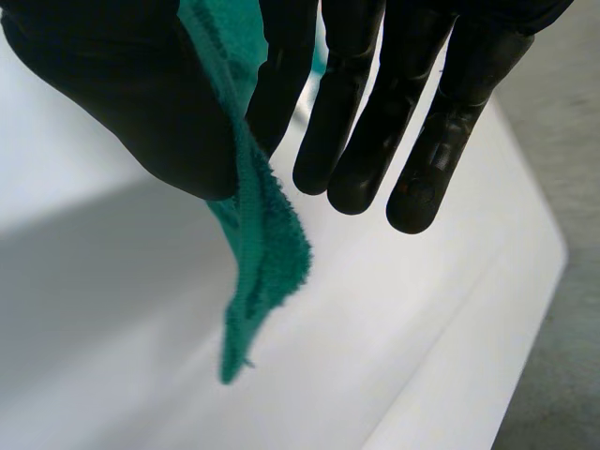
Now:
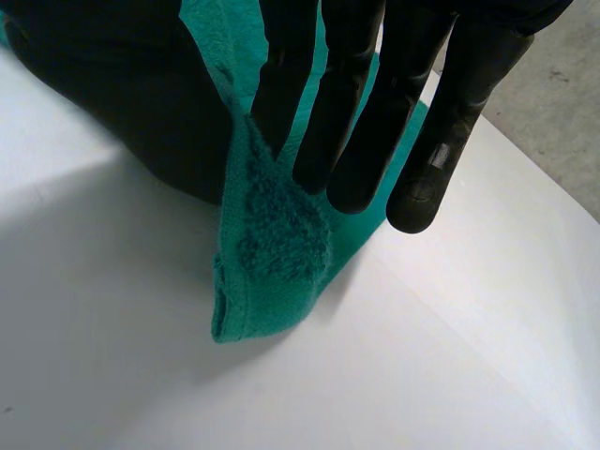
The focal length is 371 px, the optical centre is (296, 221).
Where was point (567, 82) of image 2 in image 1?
[589, 113]
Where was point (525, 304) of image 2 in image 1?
[402, 273]
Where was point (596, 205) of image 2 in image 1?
[571, 232]
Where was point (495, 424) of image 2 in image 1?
[316, 319]
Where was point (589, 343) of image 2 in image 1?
[445, 316]
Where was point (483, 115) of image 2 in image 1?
[504, 119]
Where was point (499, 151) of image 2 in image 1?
[491, 157]
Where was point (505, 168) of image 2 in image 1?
[483, 174]
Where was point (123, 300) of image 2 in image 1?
[128, 185]
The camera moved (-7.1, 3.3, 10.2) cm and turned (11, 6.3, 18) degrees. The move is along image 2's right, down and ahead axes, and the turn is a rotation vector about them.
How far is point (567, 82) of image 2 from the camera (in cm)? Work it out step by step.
Same point in image 1: (589, 113)
Lens distortion: small
With the camera's turn undone = (589, 113) rotated by (-11, -6.3, -18) degrees = (485, 122)
Shift in x = 485 - 567 = -82 px
Pixels from centre = 485 - 296 = 189 px
Depth = (focal length × move right - pixels from centre × move ahead) / shift = (371 × (-7.1) - 189 × 10.2) / (-82) = (-2634.1 - 1927.8) / (-82) = -4561.9 / (-82) = 55.6 cm
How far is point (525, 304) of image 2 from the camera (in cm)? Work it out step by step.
Same point in image 1: (402, 273)
Lens distortion: small
With the camera's turn undone = (402, 273) rotated by (-11, -6.3, -18) degrees = (385, 315)
Shift in x = 385 - 525 = -140 px
Pixels from centre = 385 - 296 = 89 px
Depth = (focal length × move right - pixels from centre × move ahead) / shift = (371 × (-7.1) - 89 × 10.2) / (-140) = (-2634.1 - 907.8) / (-140) = -3541.9 / (-140) = 25.3 cm
